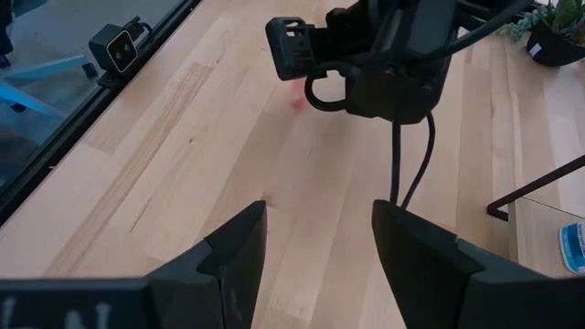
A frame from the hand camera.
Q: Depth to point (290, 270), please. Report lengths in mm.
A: ~314mm
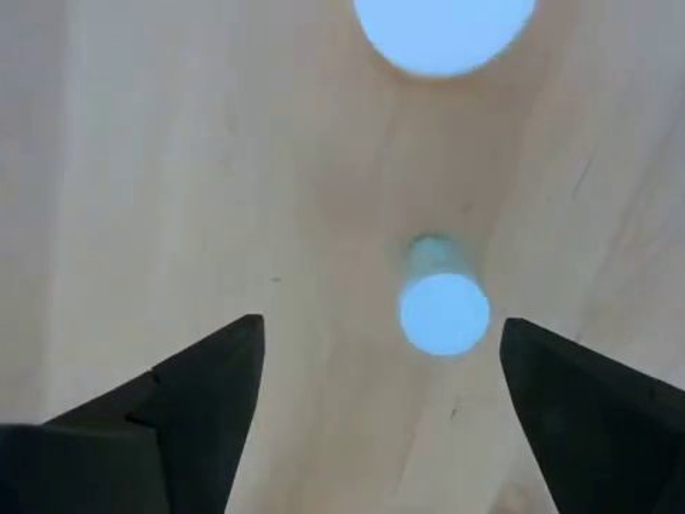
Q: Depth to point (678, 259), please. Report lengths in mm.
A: ~182mm
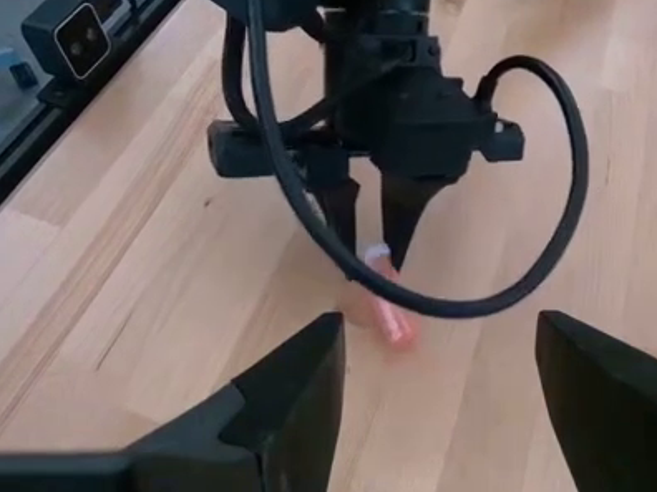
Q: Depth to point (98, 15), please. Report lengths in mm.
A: ~425mm
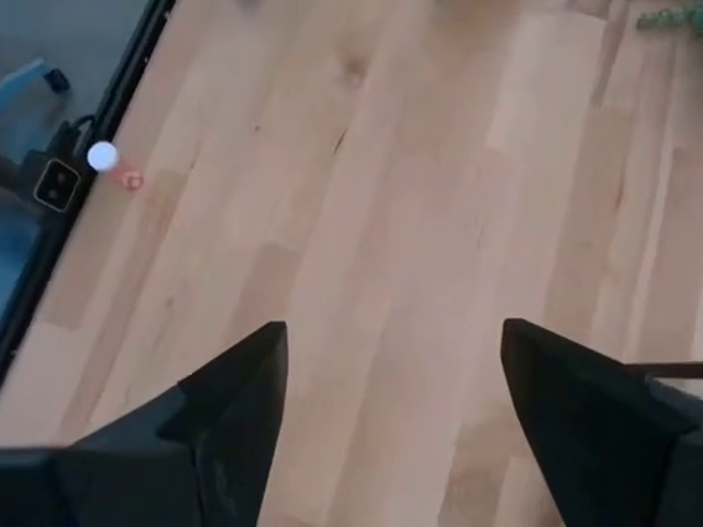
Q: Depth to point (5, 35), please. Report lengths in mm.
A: ~1469mm
